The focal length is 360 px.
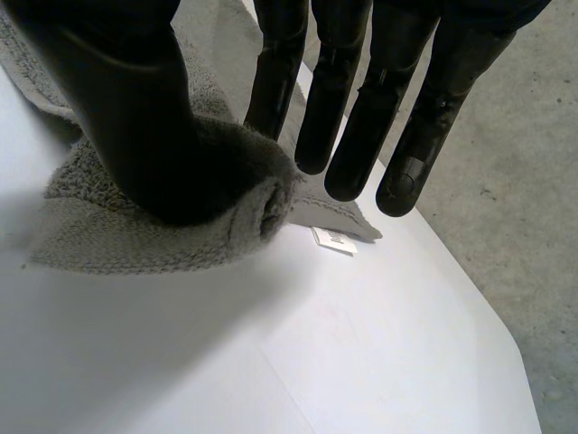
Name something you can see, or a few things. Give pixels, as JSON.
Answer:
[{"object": "small white label", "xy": [332, 240]}]

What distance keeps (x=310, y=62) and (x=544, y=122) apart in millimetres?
406

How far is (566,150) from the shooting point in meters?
0.530

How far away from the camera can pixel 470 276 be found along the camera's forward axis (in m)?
0.617

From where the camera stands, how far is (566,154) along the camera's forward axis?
0.531 m

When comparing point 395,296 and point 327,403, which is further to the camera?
point 395,296

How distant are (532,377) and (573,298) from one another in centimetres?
15.4

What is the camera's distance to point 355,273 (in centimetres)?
24.9

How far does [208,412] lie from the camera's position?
120mm

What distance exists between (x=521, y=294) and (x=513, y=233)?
10.4cm

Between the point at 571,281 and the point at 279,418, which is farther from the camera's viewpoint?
the point at 571,281

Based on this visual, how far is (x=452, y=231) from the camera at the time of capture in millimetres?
621

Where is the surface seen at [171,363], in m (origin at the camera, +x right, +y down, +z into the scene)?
(-0.039, 0.051, 0.121)

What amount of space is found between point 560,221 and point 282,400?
0.592 meters

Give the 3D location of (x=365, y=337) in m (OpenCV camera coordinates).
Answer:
(0.048, 0.075, 0.214)

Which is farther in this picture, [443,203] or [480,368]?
[443,203]

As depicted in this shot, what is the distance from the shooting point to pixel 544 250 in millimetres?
564

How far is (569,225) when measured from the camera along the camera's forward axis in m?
0.544
